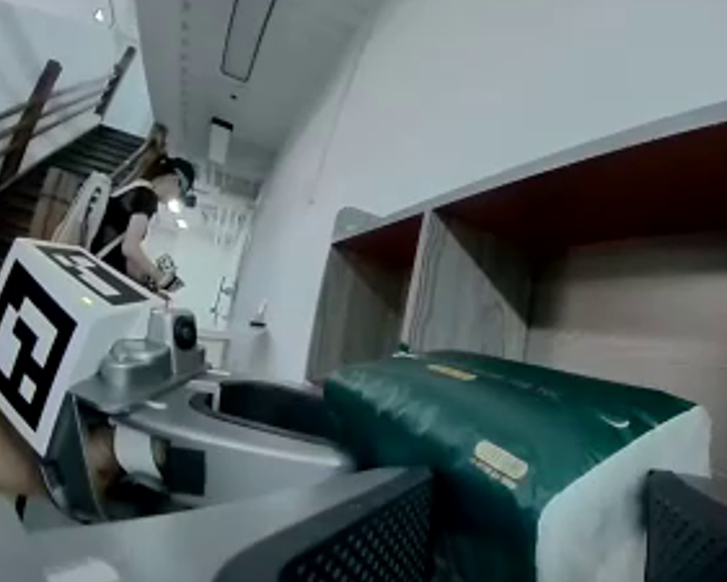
### At what distance from the camera does the spot at pixel (226, 21) appear, in m? Answer in JSON.
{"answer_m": 2.53}

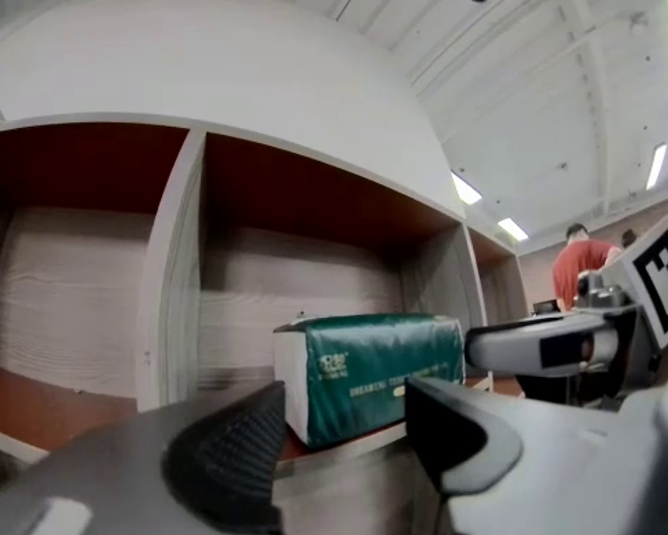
### At what distance from the camera does the spot at pixel (502, 289) appear, in m? Answer in JSON.
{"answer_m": 0.38}

